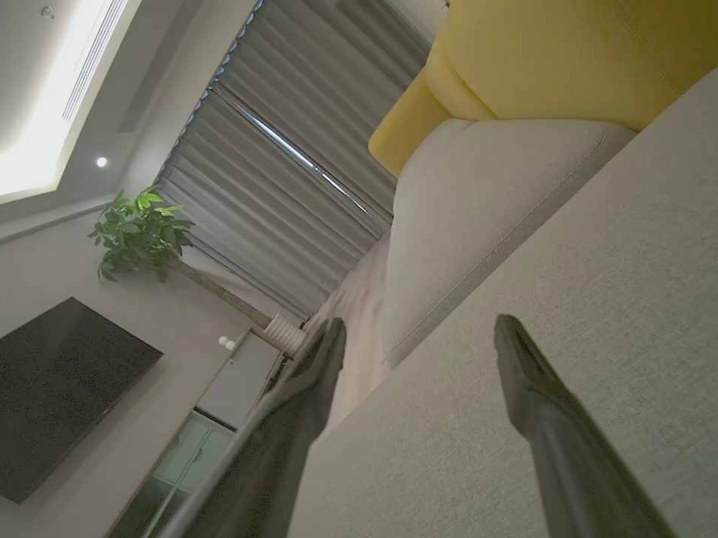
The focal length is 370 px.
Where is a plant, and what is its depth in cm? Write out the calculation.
Location: (137, 233)
Endpoints: (106, 280), (165, 202)
Size in the image = √((165 - 106)² + (280 - 202)²) = 98 px
True size ≈ 78.5 cm
Depth = focal length × true size / size in the image = 370 × 78.5 / 98 = 296.4 cm
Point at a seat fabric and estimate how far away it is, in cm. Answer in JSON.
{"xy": [683, 300], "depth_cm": 20.5}
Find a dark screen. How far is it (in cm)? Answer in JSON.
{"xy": [32, 395], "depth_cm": 190.9}
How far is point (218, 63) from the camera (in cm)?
310.8
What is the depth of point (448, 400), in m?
0.32
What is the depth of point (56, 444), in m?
1.85
